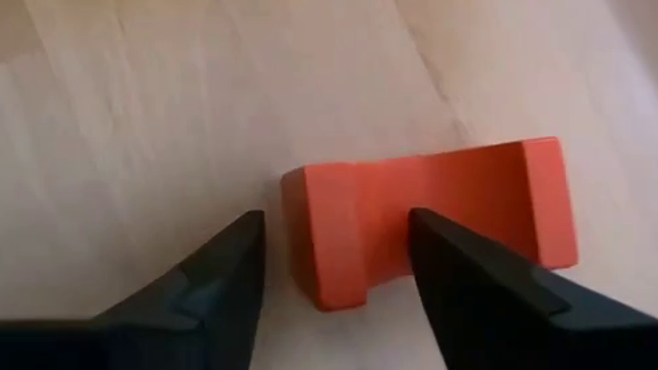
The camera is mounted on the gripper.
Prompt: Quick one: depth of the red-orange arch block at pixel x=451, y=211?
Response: 0.109m

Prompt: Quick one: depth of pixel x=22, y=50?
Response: 0.101m

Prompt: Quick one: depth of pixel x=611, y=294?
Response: 0.140m

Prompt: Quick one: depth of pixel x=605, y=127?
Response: 0.143m

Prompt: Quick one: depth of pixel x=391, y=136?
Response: 0.125m

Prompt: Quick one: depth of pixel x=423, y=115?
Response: 0.128m

